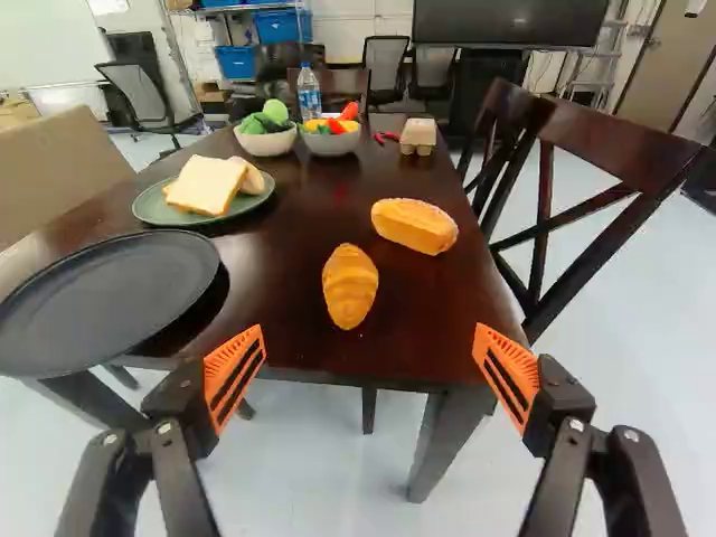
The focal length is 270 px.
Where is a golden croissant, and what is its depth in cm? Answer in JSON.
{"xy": [350, 285], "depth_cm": 29.4}
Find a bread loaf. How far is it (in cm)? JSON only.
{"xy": [415, 225], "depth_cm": 37.3}
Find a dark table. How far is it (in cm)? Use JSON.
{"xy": [290, 251], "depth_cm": 40.5}
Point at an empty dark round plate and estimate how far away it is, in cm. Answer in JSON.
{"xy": [107, 299], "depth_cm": 32.6}
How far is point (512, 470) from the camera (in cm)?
76.8
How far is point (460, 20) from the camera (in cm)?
253.8
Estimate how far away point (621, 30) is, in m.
2.87
